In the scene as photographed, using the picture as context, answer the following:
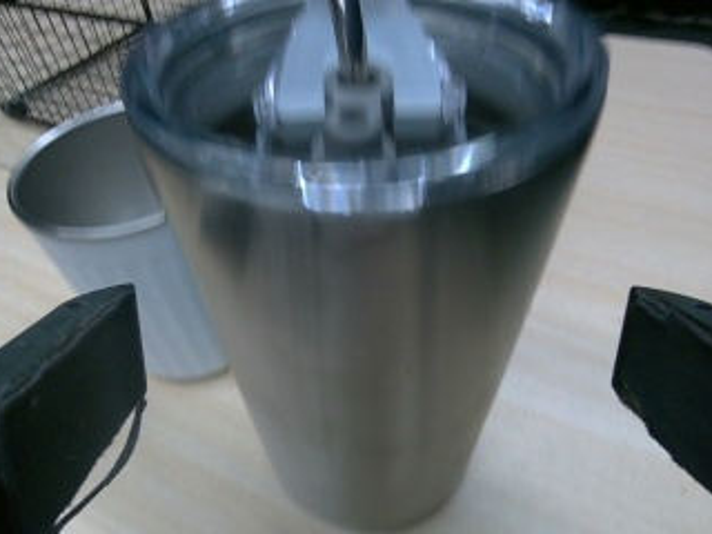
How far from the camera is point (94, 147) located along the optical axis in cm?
20.0

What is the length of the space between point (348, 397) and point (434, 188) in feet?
0.19

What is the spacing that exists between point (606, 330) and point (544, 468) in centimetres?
8.2

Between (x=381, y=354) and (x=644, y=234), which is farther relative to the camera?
(x=644, y=234)

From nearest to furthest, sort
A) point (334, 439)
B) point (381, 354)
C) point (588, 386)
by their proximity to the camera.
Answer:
point (381, 354) → point (334, 439) → point (588, 386)

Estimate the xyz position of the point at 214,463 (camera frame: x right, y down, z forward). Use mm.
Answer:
(-60, 83, 200)

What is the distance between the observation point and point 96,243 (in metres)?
0.15

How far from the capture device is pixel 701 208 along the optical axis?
30.3cm

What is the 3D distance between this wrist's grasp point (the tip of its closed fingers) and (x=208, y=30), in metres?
0.08

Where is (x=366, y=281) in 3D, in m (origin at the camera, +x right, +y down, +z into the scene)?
(0.002, 0.002, 0.083)

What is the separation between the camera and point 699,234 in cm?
28.7

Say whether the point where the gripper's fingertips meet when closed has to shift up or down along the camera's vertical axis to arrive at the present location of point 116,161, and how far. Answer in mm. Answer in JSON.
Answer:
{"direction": "up", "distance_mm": 55}

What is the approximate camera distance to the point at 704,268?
270 millimetres

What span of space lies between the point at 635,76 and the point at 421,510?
1.336 ft

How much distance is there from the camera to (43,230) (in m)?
0.15

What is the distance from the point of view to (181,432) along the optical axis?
0.685 ft

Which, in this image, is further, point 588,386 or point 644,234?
point 644,234

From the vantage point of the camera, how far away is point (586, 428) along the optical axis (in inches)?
8.33

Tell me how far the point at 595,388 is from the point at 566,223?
0.360 feet

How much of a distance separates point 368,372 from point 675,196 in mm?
294

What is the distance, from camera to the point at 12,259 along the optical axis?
283 mm

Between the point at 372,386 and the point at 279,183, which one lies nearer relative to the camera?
the point at 279,183

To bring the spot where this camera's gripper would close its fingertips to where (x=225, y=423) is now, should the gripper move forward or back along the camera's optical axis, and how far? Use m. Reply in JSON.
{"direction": "forward", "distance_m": 0.100}

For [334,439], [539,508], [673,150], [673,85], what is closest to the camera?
[334,439]

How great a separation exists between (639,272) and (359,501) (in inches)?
7.98

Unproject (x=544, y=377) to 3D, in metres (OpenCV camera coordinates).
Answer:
(0.087, 0.051, 0.228)

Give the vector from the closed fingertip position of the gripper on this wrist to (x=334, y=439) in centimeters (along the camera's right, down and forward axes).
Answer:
(-0.9, 3.7, 1.4)
